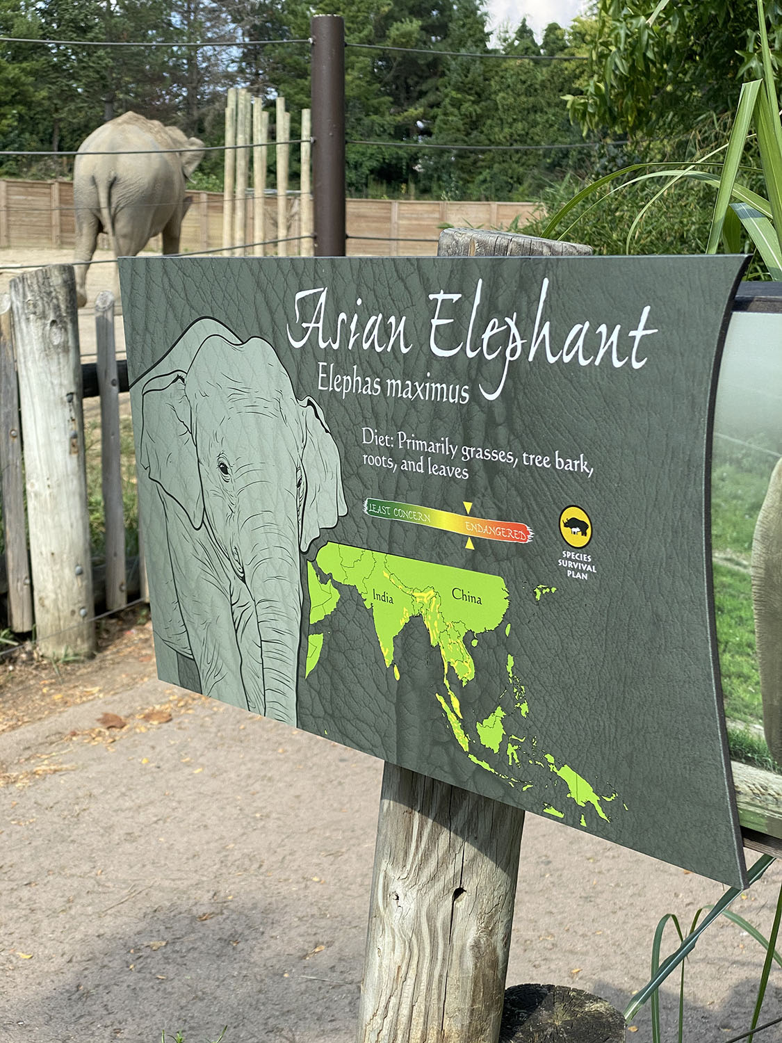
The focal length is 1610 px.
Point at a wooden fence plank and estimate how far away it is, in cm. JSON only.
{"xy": [54, 459], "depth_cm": 377.9}
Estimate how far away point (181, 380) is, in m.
2.038
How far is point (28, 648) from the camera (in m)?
3.895
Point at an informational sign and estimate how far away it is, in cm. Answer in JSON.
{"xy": [450, 517], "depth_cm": 181.2}
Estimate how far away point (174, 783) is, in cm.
336.6
